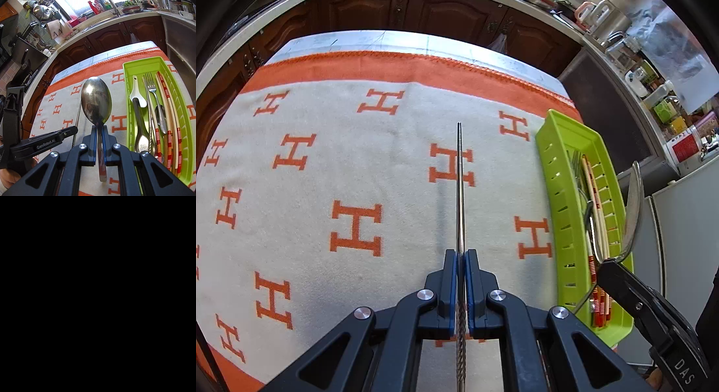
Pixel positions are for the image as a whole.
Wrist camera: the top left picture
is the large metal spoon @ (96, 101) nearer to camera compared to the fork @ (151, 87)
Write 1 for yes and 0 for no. 1
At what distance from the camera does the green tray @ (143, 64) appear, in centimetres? 22.6 cm
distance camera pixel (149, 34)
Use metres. 0.610 m
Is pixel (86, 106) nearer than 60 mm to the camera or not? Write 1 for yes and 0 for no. 0
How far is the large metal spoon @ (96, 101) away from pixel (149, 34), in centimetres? 92.2 cm
